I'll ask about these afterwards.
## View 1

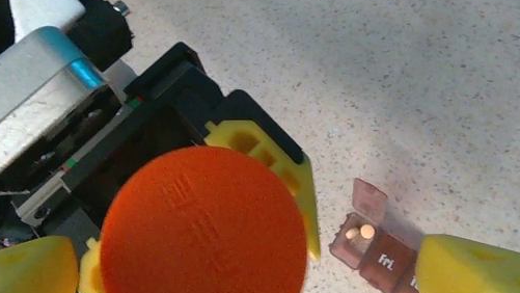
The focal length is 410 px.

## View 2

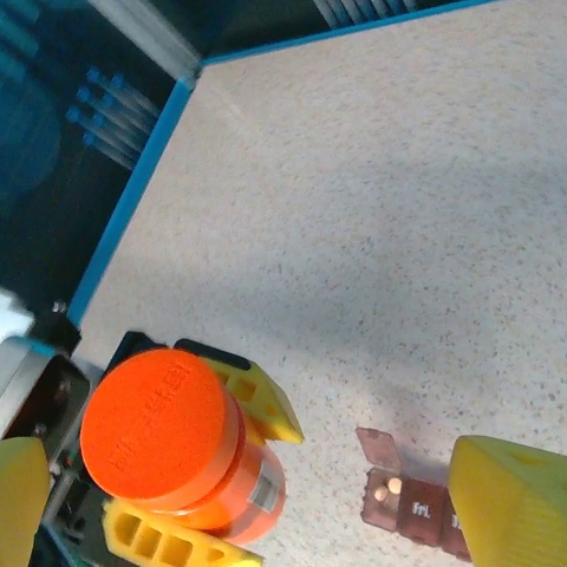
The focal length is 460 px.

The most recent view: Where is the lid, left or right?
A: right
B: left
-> B
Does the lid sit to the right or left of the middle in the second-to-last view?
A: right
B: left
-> A
